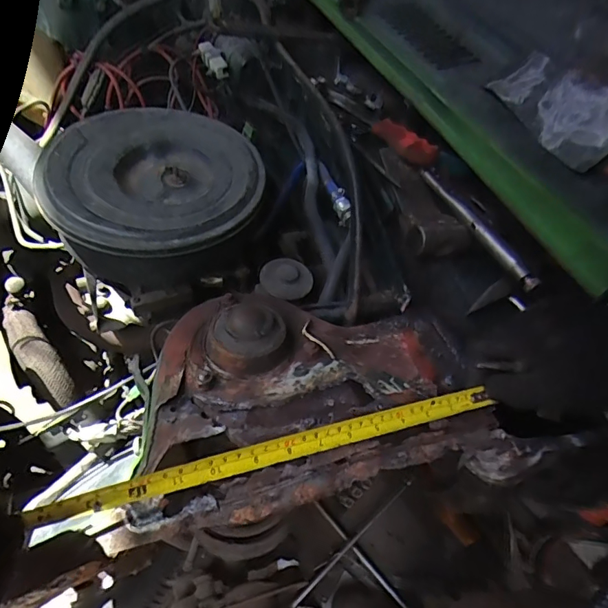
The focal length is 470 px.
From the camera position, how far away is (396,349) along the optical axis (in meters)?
0.444

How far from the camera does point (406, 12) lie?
1.968 ft

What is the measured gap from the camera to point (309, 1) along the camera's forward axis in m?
0.669

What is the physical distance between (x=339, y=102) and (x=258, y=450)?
1.606ft

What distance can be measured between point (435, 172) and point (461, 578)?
1121mm

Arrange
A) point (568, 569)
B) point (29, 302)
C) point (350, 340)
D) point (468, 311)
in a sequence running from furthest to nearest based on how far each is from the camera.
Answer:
point (568, 569) → point (29, 302) → point (468, 311) → point (350, 340)

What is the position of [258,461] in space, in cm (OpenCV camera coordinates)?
(-3.1, 11.0, 32.5)

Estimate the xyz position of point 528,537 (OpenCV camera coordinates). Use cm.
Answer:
(61.5, 64.0, 127.6)

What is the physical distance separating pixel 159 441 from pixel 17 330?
1.441ft

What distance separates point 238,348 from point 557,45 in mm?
630

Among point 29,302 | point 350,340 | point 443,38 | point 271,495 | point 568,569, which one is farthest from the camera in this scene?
point 568,569

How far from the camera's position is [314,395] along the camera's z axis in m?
0.391

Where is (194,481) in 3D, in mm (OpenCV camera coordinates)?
(-72, 116, 305)

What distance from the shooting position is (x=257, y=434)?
35.4 centimetres

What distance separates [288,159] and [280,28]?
0.662ft

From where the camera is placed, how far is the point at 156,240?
18.03 inches

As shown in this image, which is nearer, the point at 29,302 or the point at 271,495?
the point at 271,495

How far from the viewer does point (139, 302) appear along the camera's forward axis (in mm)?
523

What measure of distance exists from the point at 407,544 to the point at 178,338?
111.3 centimetres

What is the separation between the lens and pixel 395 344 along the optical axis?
45.0 cm

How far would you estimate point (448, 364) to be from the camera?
444 mm

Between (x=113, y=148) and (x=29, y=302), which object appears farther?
(x=29, y=302)

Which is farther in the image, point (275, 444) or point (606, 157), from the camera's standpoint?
point (606, 157)
